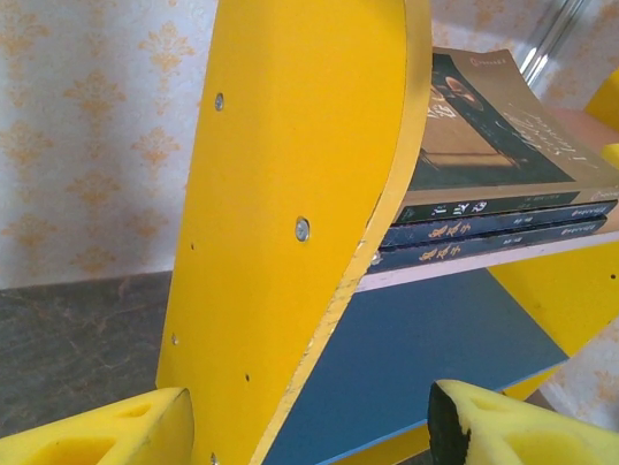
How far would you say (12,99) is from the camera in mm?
453

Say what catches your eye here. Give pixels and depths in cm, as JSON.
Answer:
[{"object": "yellow side panel", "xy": [292, 191], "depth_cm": 22.8}]

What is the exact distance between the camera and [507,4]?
2.106ft

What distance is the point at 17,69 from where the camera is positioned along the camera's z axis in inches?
17.20

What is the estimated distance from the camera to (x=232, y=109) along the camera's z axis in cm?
28.3

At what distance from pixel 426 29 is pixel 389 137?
0.039 meters

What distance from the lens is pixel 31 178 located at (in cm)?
51.6

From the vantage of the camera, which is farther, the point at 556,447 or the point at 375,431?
the point at 375,431

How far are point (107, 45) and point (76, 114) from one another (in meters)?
0.085

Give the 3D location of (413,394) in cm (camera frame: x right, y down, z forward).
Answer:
(11.4, 17.7, 49.1)

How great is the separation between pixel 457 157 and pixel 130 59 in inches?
15.23

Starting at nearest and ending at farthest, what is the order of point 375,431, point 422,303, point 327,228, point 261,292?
point 327,228 → point 261,292 → point 375,431 → point 422,303

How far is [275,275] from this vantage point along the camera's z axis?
0.829 feet

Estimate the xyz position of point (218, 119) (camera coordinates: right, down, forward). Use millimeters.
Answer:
(-62, -76, 306)

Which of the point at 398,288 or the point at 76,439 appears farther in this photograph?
the point at 398,288

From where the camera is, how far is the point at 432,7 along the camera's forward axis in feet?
1.946

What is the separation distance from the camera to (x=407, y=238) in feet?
0.680

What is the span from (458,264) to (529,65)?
2.039 feet
